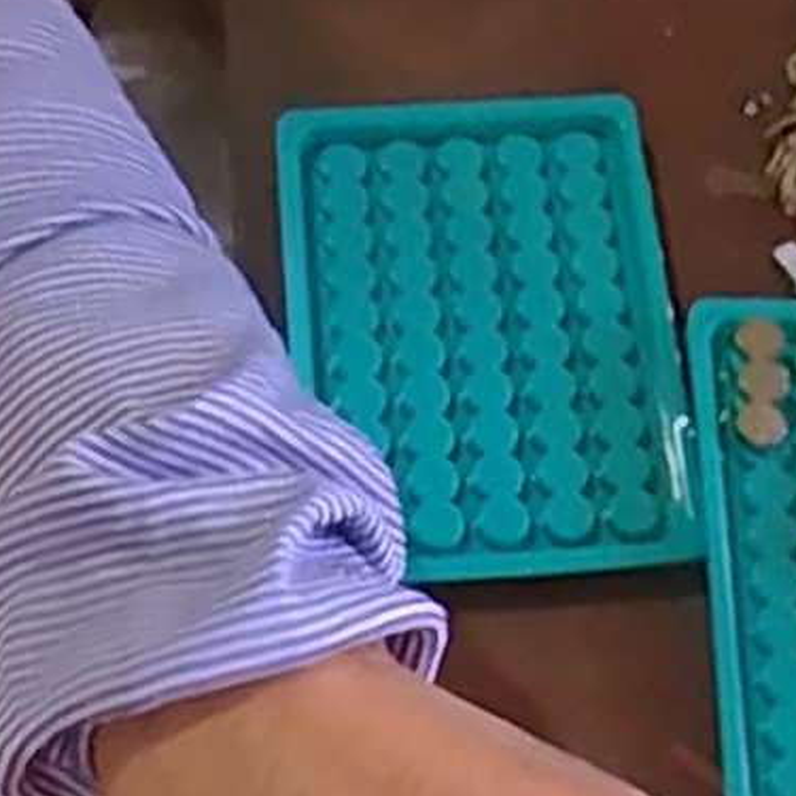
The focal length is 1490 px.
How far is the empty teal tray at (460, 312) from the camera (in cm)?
37.9
